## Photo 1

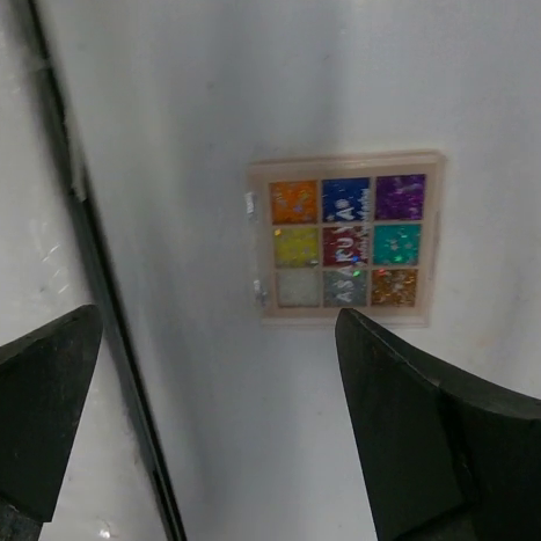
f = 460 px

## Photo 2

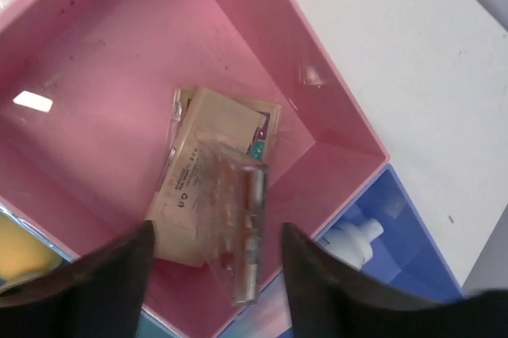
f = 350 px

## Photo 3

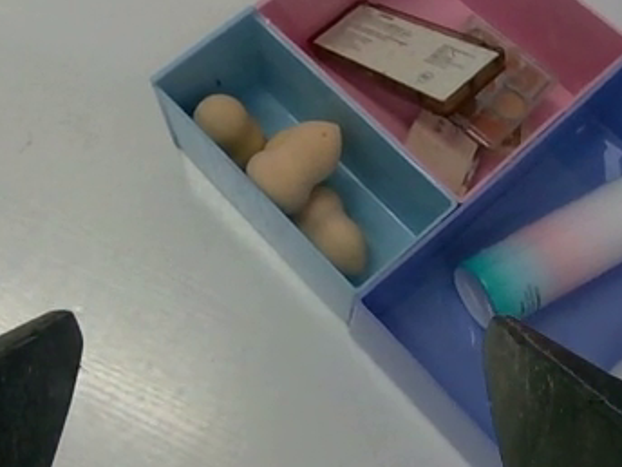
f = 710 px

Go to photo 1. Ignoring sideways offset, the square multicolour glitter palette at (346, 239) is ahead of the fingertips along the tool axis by four centimetres.
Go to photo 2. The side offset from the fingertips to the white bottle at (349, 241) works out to nine centimetres right.
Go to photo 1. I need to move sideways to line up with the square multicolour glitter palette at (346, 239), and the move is five centimetres right.
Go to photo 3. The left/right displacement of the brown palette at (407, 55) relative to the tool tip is seven centimetres right.
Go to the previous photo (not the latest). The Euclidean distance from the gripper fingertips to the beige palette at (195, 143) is seven centimetres.
